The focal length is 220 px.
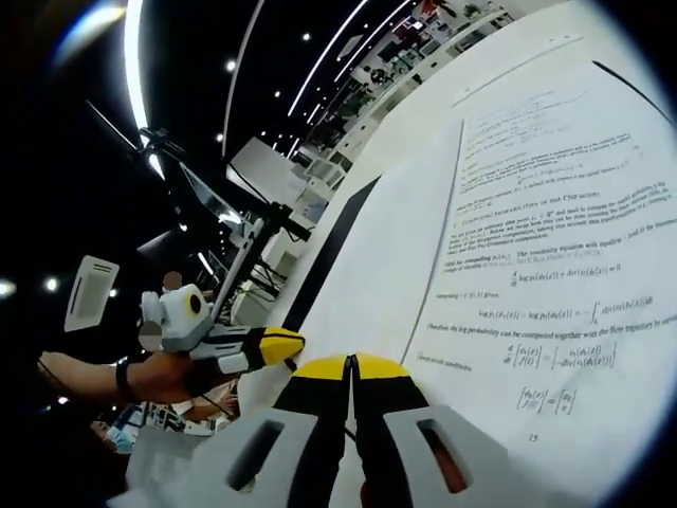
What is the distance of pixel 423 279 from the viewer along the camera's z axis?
0.129 meters

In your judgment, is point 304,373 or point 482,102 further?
point 482,102

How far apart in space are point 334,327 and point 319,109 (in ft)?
18.782

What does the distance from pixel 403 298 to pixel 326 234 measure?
32.8 cm

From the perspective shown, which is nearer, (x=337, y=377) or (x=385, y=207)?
(x=337, y=377)

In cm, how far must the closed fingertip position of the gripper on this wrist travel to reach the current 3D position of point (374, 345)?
1.7

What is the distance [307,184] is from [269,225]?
3.202m

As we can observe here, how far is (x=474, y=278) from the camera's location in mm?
96

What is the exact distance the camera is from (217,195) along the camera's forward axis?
0.409 meters

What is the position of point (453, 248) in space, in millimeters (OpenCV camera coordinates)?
(62, -6, 120)

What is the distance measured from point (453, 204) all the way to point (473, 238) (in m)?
0.042

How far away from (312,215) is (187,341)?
3.861 meters

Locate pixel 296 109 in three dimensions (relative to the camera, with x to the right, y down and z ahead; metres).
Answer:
(-1.204, -3.591, 4.406)

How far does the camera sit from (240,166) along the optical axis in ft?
12.943

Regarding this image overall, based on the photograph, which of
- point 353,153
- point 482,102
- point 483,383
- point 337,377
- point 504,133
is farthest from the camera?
point 353,153

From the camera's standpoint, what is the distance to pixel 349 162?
3033 mm

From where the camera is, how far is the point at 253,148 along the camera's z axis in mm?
4101

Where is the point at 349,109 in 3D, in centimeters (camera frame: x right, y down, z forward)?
(6.1, -333.3, 418.5)

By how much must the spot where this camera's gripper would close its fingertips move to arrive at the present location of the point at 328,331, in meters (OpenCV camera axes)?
(-0.021, 0.005, 0.072)

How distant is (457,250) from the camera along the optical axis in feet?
0.382

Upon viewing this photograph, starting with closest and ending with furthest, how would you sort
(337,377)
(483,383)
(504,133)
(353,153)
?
(483,383)
(337,377)
(504,133)
(353,153)

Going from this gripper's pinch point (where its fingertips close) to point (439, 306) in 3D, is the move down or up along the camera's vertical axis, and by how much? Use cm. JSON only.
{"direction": "up", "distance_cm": 3.7}

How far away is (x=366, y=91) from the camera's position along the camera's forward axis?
13.315 feet

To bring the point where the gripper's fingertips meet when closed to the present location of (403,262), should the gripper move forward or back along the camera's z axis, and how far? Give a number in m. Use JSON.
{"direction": "forward", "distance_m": 0.033}

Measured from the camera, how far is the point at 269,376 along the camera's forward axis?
27.8 centimetres

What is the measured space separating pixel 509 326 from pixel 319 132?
5171mm
